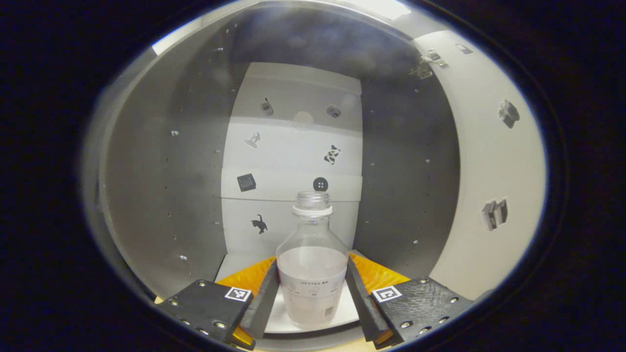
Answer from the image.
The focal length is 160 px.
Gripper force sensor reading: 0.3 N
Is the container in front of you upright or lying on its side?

Upright

How far is the spot at (386, 201) away from the bottle @ (312, 264)? [m] Digits only.

0.282

When you look at this picture and think about how far things are from the camera, which would you say is nearer, the bottle @ (312, 264) or the spot @ (195, 146)?

bottle

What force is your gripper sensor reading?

My gripper force sensor reads 0.3 N.

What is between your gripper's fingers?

A clear bottle with a label is between my gripper's fingers.

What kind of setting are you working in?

An enclosure with grey and white panels

